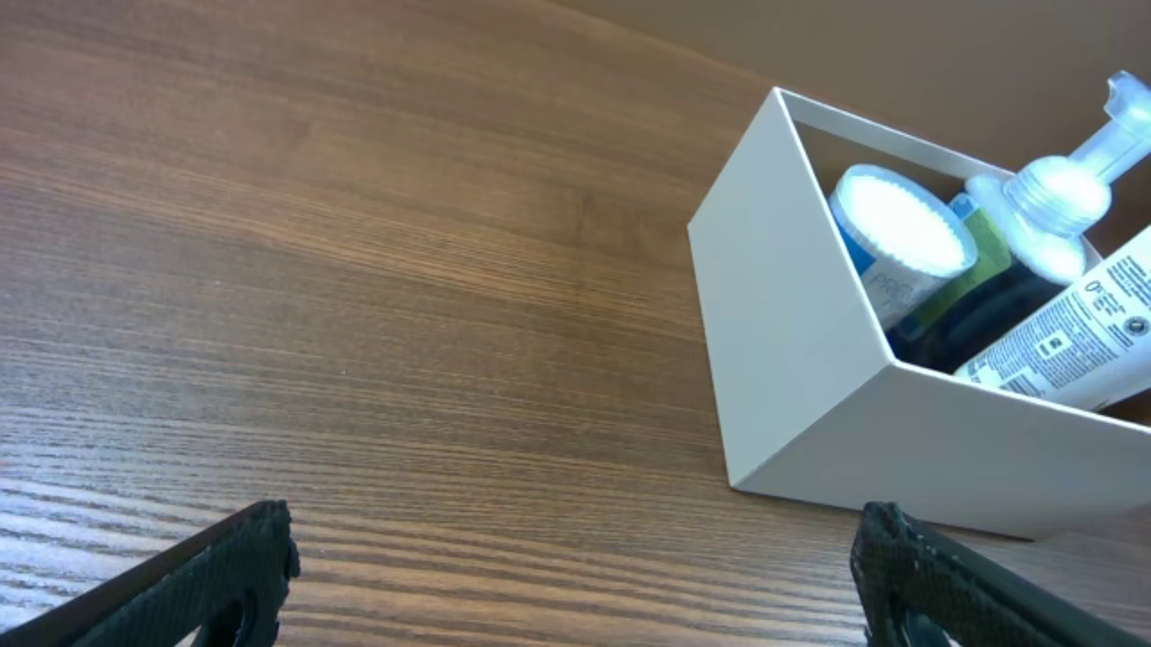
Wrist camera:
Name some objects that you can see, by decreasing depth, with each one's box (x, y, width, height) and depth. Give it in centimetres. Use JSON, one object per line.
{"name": "clear plastic pump bottle", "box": [890, 72, 261, 300], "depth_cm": 29.4}
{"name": "white cylindrical container", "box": [829, 165, 149, 166], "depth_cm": 29.1}
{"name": "white cylindrical container", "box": [955, 228, 196, 182], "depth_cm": 26.0}
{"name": "white box", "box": [689, 88, 462, 449], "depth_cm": 22.2}

